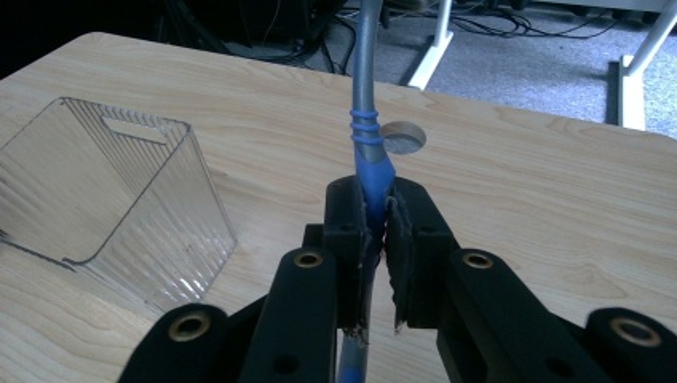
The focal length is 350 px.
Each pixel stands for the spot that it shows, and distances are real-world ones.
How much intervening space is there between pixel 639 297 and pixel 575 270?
38 mm

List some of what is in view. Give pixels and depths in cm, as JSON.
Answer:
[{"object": "toothbrush", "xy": [366, 120], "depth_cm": 9.5}, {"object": "little round grommet", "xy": [404, 138], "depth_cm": 36.8}]

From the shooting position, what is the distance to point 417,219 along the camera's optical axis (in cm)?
8.1

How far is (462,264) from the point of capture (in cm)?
7.0

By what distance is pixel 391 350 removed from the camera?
0.722ft

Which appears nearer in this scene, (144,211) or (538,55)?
(144,211)

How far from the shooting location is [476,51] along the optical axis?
153.6 cm

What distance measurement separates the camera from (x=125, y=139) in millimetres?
237

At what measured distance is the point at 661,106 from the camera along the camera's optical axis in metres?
1.224

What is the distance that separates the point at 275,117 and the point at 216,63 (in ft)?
0.529

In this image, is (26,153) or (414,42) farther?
(414,42)

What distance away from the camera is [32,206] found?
0.225 metres

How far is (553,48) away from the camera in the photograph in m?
1.507

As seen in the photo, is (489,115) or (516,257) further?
(489,115)

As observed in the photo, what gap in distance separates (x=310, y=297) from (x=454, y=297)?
0.029 metres

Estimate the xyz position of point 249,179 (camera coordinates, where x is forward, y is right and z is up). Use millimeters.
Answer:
(325, -82, 11)

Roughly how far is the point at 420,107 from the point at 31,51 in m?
1.231

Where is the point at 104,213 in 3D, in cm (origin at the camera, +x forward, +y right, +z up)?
(28.2, -19.1, -1.8)
